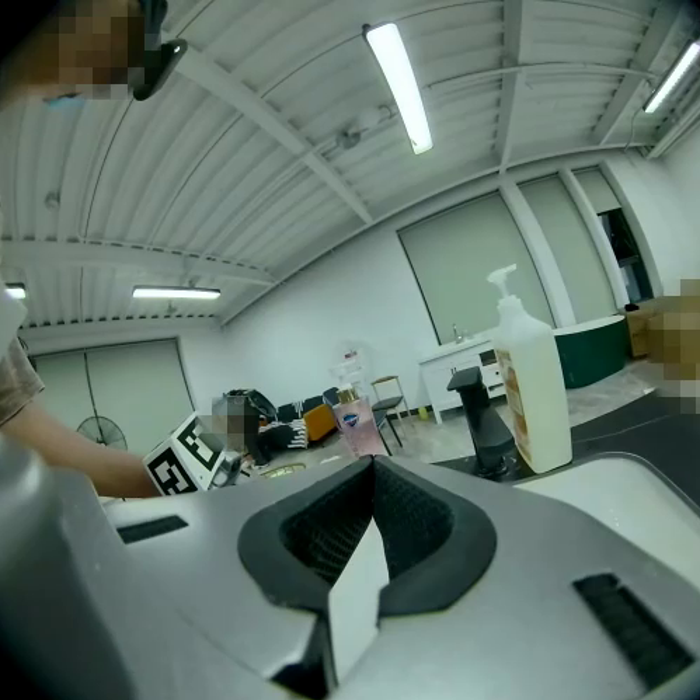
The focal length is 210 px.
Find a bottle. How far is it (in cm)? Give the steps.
Pixel: (355, 420)
Endpoints: (340, 428), (372, 416)
Size in the image = √((372 − 340)² + (428 − 416)²) = 34 px
Real size ≈ 6.4 cm
Distance from the camera = focal length × real size / size in the image = 210 × 6.4 / 34 = 39.5 cm
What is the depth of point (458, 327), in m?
2.644
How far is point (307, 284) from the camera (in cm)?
325.5
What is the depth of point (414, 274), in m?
2.753
